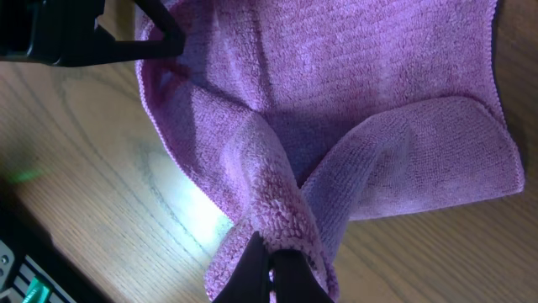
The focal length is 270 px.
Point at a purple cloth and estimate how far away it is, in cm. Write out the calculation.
Location: (324, 109)
Edge pixels: (168, 149), (516, 147)
Size in pixels = sqrt((516 - 168)**2 + (149 - 147)**2) = 348 px
True size ~ 22.7 cm
Distance = focal length * true size / size in pixels = 270 * 22.7 / 348 = 17.6 cm
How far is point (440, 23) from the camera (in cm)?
15.6
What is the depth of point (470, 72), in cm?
15.9
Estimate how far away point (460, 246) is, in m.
0.18
